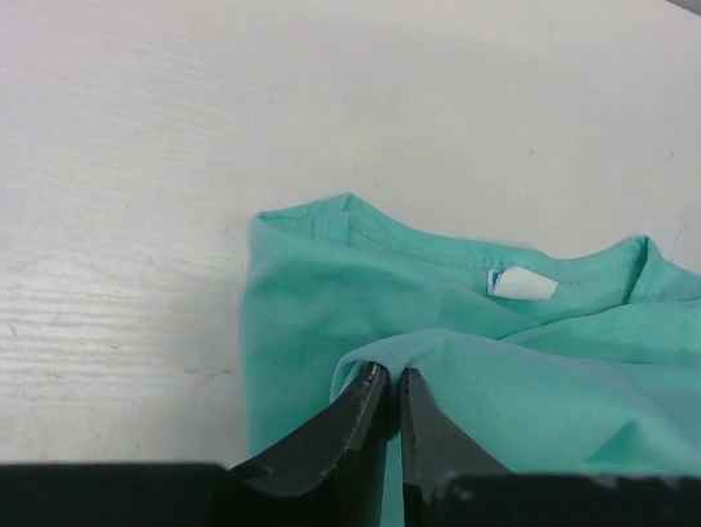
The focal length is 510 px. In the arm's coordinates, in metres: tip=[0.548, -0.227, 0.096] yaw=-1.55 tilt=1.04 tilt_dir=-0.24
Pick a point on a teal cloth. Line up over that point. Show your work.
Teal cloth: at (609, 391)
Spot straight below the gripper: (331, 374)
Error right in the picture ≈ 0.098 m
Error up in the picture ≈ -0.006 m
Picture right, in the arm's axes = (cos(yaw), sin(yaw)) = (cos(-1.55), sin(-1.55)) = (0.021, -1.000)
Picture up, in the arm's axes = (-sin(yaw), cos(yaw)) = (1.000, 0.021)
Move = error right × picture right + error up × picture up = 0.098 × (0.021, -1.000) + (-0.006) × (1.000, 0.021) = (-0.004, -0.098) m
Target = tip + move = (0.548, -0.227) + (-0.004, -0.098) = (0.544, -0.325) m
Length of the move = √((-0.004)² + (-0.098)²) = 0.098 m
Already lined up (within 0.02 m)? 0.098 ≥ 0.02, so no
